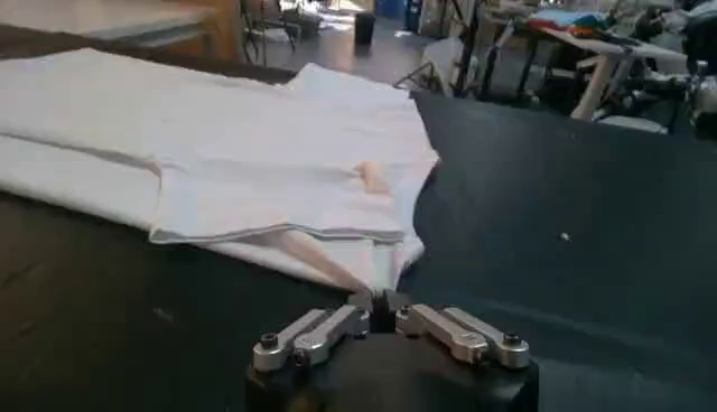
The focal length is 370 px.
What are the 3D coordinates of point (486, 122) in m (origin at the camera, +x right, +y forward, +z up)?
(0.182, 0.529, 0.128)

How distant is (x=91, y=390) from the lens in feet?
0.594

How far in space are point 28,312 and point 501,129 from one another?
1.715ft

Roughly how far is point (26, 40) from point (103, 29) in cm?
16.7

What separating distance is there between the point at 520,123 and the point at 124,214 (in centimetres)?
50.9

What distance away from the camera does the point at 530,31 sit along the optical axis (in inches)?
73.84

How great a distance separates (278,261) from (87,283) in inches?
4.83

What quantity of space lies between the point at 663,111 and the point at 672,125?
12.5 centimetres

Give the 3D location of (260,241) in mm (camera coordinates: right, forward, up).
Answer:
(-72, 259, -21)

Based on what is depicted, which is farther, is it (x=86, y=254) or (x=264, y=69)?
(x=264, y=69)

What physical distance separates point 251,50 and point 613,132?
14.126 ft

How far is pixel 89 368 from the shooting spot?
190 mm

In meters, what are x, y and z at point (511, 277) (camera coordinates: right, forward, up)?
(0.112, 0.271, -0.049)

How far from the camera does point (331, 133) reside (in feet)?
1.394

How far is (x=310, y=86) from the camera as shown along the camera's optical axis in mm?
558

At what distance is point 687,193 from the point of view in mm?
413

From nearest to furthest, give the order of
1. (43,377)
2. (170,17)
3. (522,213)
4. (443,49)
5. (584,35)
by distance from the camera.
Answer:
(43,377), (522,213), (170,17), (584,35), (443,49)

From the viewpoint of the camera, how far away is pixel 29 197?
0.978ft

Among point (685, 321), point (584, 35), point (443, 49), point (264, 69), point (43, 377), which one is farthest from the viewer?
point (443, 49)

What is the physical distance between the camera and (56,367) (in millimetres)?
188

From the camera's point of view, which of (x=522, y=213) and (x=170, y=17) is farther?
(x=170, y=17)

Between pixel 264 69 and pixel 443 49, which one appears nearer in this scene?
pixel 264 69

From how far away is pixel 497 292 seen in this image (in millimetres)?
257
